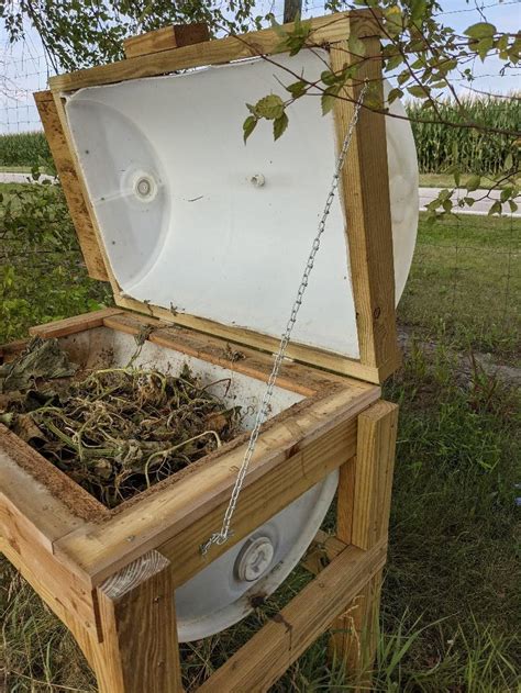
Guess how far the wooden post near (365, 532) is from the lens. -> The camera's distance to the wooden post near (365, 532) comes out to 177 cm.
For this image, determine the depth of the wooden lid frame near (355, 181). -> The camera is separated from the wooden lid frame near (355, 181) by 152 cm.
Estimate the camera's range to the point at (177, 429). -> The point at (177, 429) appears at a camera distance of 180 cm.
